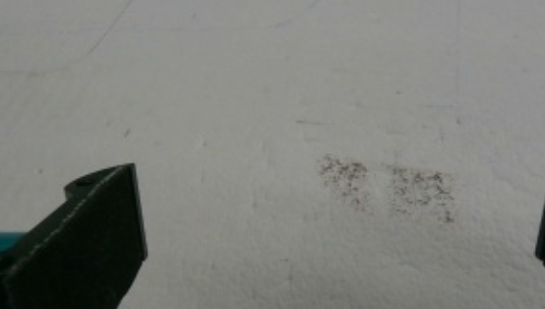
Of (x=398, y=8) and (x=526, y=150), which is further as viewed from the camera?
(x=398, y=8)

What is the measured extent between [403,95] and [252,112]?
0.07m

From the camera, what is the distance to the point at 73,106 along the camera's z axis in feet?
0.74

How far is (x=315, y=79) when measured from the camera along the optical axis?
195 mm

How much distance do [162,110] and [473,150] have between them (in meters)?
0.14

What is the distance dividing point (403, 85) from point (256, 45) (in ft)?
0.27

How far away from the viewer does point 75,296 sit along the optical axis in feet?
0.23

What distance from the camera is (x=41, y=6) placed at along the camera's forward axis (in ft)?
0.99

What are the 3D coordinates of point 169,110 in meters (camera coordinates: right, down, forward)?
(-0.049, -0.021, 0.206)

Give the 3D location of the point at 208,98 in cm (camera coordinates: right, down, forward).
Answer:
(-3.1, -2.7, 20.5)

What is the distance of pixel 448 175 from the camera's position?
0.15 meters

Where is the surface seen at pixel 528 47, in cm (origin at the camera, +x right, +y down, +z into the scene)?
(11.2, -4.7, 17.6)

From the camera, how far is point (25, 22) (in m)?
0.29

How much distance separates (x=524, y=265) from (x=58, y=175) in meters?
0.19

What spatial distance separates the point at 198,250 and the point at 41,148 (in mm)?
110

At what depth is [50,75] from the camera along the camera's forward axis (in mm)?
248

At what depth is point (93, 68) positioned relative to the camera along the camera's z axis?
0.24 meters

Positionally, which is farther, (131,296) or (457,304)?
(131,296)

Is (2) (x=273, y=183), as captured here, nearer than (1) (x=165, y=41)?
Yes

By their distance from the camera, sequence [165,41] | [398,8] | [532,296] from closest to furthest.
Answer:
[532,296] < [398,8] < [165,41]

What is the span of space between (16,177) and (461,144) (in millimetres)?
200

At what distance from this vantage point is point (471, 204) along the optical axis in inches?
5.57

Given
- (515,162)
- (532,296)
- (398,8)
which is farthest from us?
(398,8)
